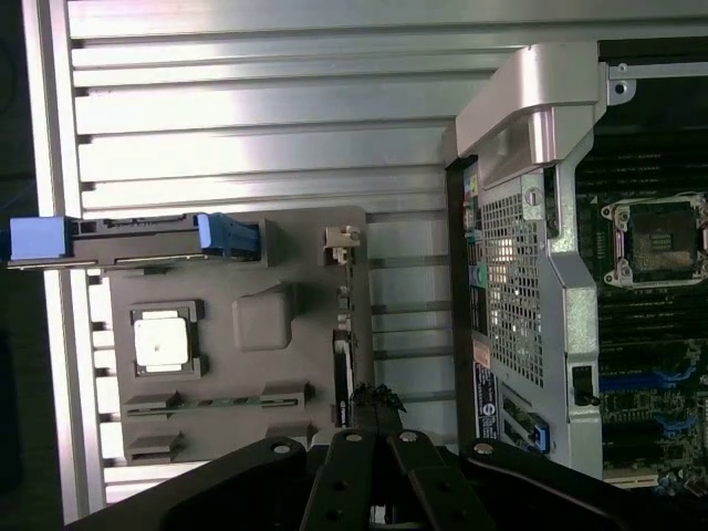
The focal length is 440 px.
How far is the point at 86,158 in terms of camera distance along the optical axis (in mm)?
370

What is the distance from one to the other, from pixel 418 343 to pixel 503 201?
15.3 centimetres

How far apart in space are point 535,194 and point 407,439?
0.536ft

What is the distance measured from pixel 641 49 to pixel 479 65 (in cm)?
18.2

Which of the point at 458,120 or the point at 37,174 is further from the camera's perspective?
the point at 37,174

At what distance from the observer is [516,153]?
0.855 feet

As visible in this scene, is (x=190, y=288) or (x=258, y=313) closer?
(x=258, y=313)

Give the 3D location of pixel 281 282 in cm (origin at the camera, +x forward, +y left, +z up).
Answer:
(37.0, 6.1, -1.0)

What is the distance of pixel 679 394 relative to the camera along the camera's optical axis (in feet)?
1.216

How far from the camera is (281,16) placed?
1.212 feet

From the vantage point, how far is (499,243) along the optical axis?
0.963ft

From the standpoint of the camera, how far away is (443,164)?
377 mm

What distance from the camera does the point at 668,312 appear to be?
1.201ft

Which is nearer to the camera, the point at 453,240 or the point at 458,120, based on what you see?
the point at 458,120

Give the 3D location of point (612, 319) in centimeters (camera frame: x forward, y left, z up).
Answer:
(36.5, -21.9, -4.1)

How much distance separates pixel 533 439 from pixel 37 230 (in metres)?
0.288

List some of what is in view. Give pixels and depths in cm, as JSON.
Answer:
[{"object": "narrow dark strip", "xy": [341, 371], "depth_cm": 29.9}]

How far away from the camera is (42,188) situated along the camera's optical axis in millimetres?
368
